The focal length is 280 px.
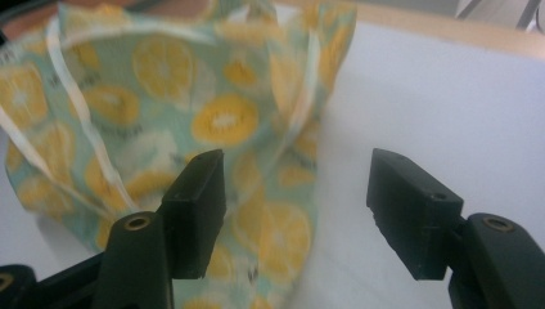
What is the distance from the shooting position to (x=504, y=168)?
0.202 meters

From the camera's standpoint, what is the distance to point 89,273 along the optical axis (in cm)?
6.0

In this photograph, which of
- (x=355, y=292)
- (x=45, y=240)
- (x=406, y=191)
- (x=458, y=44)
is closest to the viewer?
(x=406, y=191)

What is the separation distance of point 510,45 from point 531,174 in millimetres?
206

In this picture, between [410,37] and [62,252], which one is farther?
[410,37]

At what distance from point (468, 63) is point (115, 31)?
31.8 centimetres

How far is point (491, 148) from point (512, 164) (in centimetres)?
1.7

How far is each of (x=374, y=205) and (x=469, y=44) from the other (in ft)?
1.121

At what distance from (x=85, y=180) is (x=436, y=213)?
175mm

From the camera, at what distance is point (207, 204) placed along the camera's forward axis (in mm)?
79

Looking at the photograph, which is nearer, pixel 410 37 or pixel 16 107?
pixel 16 107

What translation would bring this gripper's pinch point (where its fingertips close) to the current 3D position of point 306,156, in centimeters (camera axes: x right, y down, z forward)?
(1.8, -0.5, 10.5)

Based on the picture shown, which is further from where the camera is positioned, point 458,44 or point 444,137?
point 458,44

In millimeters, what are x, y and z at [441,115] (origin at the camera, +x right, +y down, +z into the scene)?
(147, -34, 241)

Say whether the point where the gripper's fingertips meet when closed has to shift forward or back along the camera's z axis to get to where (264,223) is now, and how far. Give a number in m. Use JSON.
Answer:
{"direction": "forward", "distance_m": 0.071}

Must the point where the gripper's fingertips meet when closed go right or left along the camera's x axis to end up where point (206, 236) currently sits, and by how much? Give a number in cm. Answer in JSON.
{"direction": "left", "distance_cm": 2.7}

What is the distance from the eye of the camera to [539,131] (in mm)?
218

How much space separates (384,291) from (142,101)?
0.617ft

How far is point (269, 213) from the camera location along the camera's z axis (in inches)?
7.34

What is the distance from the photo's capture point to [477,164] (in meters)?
0.207

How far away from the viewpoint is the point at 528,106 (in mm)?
236

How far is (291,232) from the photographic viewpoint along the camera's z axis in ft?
0.592

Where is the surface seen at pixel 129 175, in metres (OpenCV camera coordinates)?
(-0.084, 0.013, 0.164)

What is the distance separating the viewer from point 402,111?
0.819 ft

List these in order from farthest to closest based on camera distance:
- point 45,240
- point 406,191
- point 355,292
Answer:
point 45,240, point 355,292, point 406,191

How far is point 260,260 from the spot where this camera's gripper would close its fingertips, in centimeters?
8.5

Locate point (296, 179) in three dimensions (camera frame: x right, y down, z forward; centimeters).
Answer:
(1.8, 1.9, 20.4)
